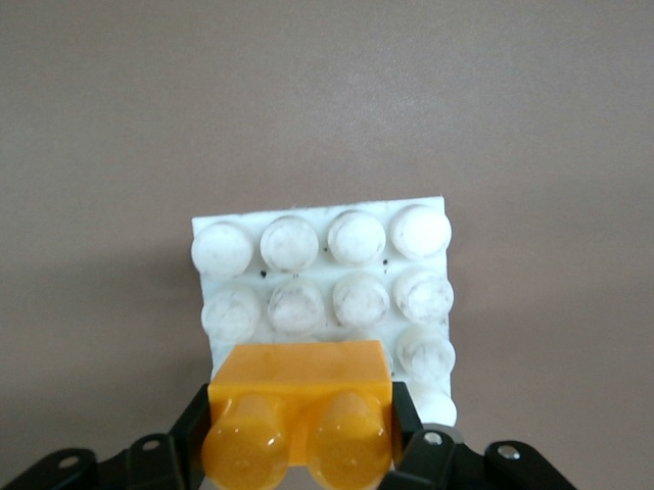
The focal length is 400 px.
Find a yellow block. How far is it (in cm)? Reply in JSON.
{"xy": [293, 403], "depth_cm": 13.0}
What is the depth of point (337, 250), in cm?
18.6
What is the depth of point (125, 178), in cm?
19.4
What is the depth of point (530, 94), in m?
0.198
